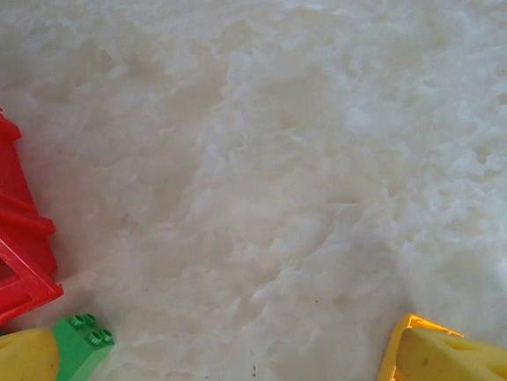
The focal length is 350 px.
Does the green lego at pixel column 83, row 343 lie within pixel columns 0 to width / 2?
yes
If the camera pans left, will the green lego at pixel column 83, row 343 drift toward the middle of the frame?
yes
